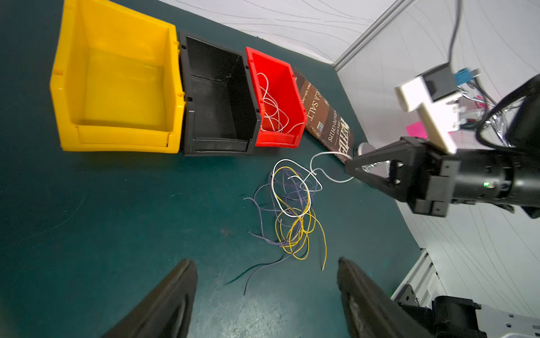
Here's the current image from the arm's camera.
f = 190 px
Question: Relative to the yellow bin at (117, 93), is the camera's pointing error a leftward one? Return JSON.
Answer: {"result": "no"}

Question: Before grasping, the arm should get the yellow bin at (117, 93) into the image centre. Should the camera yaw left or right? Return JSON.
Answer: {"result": "left"}

